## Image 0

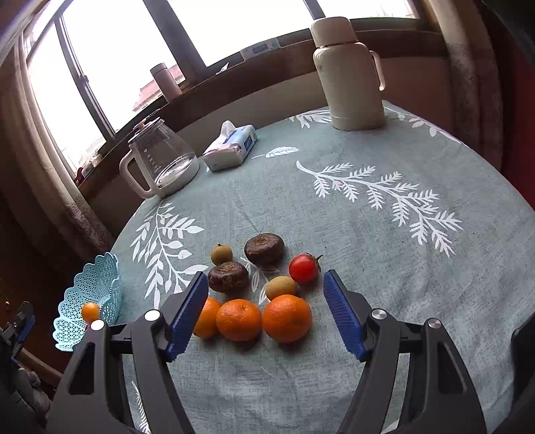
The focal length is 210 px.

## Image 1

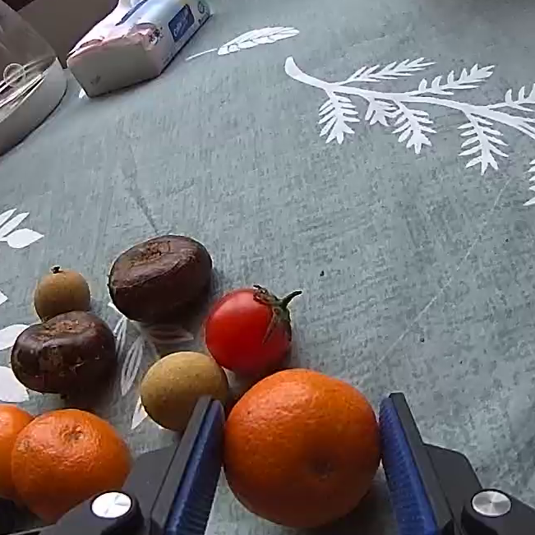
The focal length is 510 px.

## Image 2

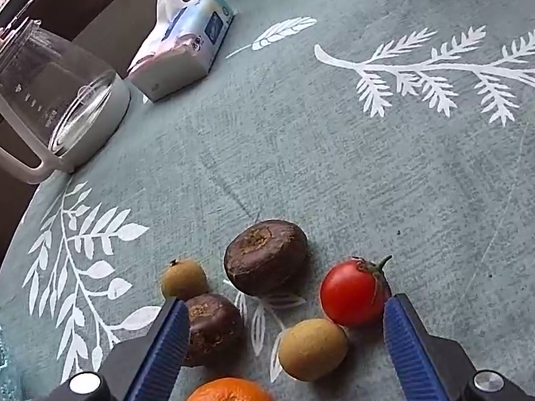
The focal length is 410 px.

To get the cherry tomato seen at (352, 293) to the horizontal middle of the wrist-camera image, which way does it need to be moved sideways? left
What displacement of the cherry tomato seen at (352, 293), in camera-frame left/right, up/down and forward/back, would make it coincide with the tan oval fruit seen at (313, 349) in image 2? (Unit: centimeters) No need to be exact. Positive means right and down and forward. [-2, 2, -1]
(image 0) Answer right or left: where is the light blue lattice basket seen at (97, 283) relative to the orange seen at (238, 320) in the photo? left
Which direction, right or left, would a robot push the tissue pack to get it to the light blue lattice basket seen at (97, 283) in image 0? left
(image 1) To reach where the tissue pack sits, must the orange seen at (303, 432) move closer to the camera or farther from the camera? farther
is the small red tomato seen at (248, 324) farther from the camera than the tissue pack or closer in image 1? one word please closer
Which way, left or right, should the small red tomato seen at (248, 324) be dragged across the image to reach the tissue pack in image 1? left
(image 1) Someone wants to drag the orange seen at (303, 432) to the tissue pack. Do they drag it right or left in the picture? left
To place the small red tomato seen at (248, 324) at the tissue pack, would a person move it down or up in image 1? up
